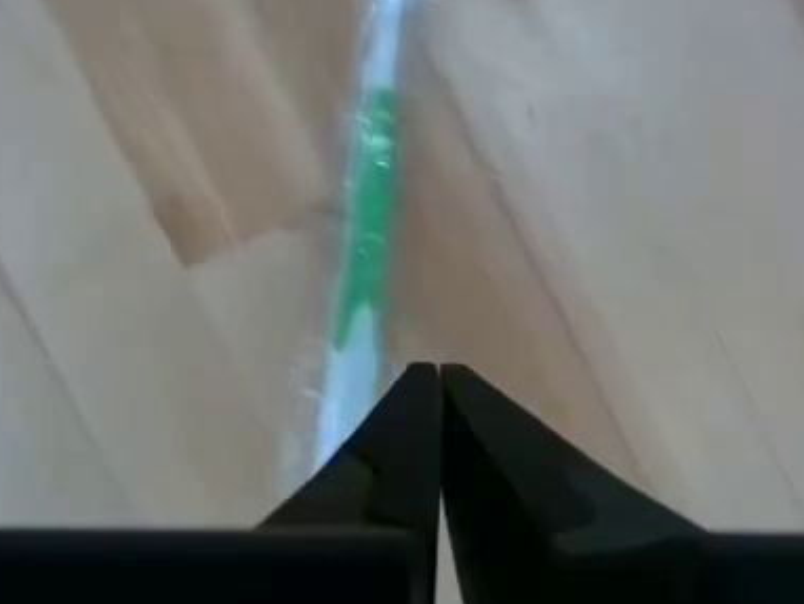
the green wrapped toothbrush at x=371, y=238 left-right relation to gripper - Left
tool-frame up/down offset to the green wrapped toothbrush at x=371, y=238 - 0.6 centimeters up
